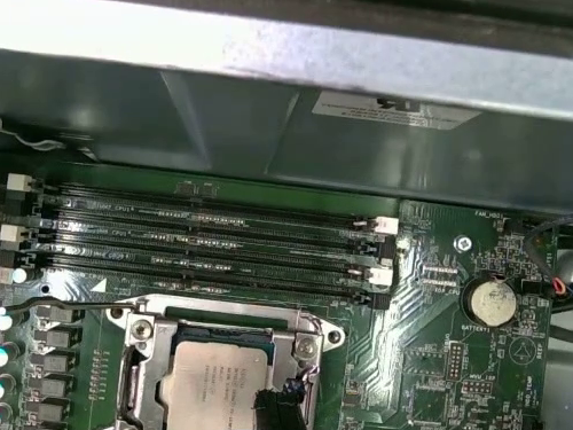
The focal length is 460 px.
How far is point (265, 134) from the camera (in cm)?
12.2
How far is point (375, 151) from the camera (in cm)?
12.7
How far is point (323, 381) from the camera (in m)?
0.199
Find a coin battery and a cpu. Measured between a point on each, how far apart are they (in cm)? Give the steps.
Coin battery: pixel (488, 301), depth ≈ 19.5 cm
Cpu: pixel (216, 393), depth ≈ 18.9 cm
Gap in the image plane ≈ 12.3 cm
Depth gap = 19.5 - 18.9 = 0.6 cm
Straight-line distance = √(gap in the image plane² + depth gap²) = √(12.3² + 0.6²) = 12.3 cm
